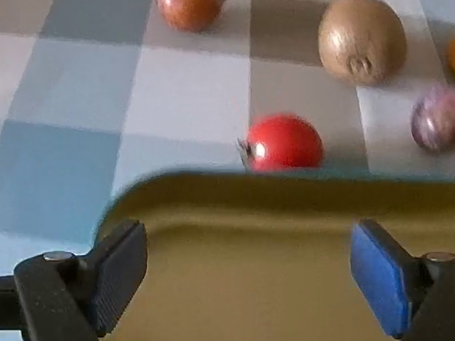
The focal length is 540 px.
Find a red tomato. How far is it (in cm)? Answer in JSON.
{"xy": [284, 142], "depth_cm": 23.9}
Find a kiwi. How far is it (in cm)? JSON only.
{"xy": [361, 39], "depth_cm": 27.8}
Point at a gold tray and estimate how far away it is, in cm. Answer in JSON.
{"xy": [392, 191], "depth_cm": 23.5}
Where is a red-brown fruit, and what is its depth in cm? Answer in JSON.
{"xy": [189, 3], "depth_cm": 29.4}
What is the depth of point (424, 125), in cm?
27.2
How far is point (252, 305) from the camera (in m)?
0.212
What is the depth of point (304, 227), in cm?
23.7
